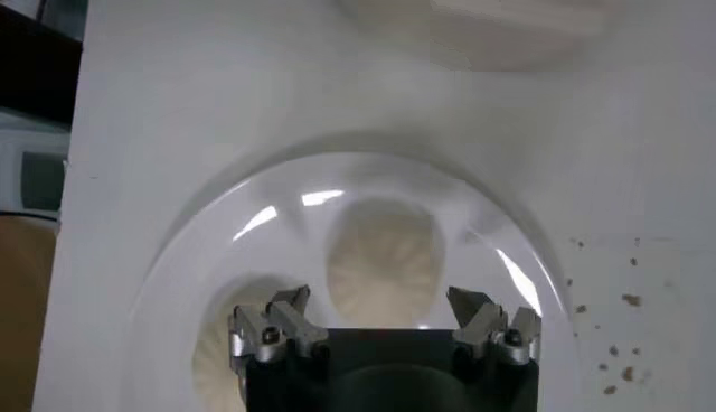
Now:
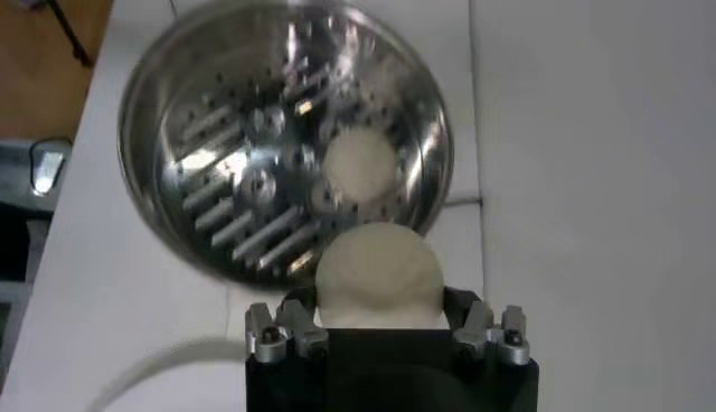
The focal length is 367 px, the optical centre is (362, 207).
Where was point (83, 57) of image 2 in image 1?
out of view
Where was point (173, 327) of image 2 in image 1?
[288, 117]
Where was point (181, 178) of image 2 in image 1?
out of view
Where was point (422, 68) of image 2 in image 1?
out of view
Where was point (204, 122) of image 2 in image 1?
out of view
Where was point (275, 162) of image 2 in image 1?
out of view
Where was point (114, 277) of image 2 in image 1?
[194, 37]
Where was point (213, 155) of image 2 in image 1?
out of view
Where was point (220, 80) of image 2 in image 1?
out of view
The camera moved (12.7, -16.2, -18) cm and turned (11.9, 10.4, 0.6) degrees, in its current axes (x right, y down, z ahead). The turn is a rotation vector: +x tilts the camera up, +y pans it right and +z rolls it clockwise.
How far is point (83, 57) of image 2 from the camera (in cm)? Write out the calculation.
Match in image 1: out of view, so can't triangulate
Depth by eye ≈ 125.7 cm
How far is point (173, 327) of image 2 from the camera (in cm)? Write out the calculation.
Match in image 1: (288, 117)
Lens distortion: small
Corrected for the turn = (288, 117) rotated by (-11.9, -10.4, -0.6) degrees = (218, 194)
Parallax in y = 194 - 327 = -133 px
Pixels from centre = 194 - 207 = -13 px
Depth = (focal length · move down - pixels from centre · move ahead) / parallax = (367 · (-16.2) - (-13) · (-18)) / (-133) = (-5945.4 - 234) / (-133) = -6179.4 / (-133) = 46.5 cm
